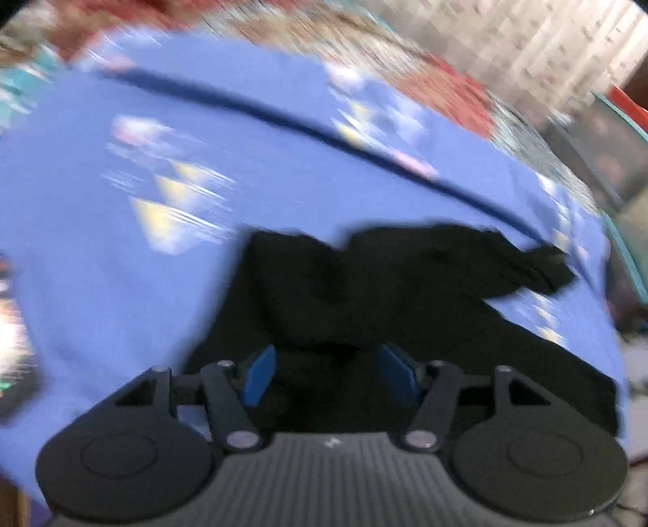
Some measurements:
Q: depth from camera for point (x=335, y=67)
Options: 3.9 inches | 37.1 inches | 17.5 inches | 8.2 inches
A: 17.5 inches
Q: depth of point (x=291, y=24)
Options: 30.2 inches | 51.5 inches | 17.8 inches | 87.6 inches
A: 17.8 inches
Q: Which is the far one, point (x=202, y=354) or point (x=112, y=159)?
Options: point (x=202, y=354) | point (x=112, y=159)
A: point (x=112, y=159)
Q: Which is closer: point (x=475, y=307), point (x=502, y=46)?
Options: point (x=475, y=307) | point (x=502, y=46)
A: point (x=475, y=307)
